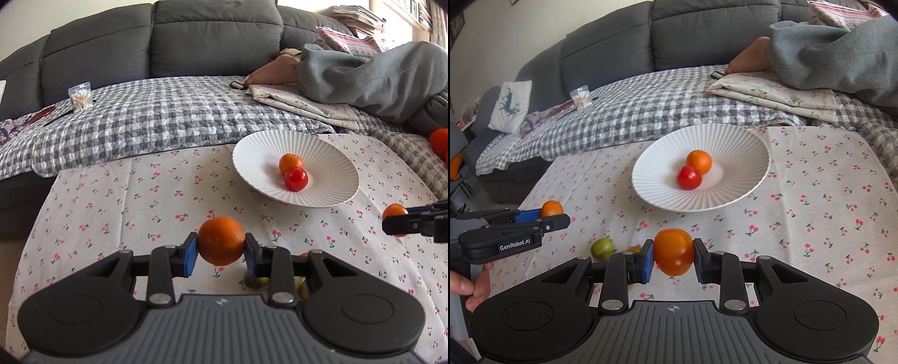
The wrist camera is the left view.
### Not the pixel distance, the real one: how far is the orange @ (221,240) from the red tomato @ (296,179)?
20.3 centimeters.

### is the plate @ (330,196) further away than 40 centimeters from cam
No.

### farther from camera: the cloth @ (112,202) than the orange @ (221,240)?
Yes.

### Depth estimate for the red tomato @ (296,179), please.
29.6 centimeters.

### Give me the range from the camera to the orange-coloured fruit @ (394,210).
14.6 centimeters.

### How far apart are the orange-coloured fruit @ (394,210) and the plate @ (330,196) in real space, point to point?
12.8 centimeters.

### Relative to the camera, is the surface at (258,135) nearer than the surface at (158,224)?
No.

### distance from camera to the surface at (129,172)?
35.7 centimeters.

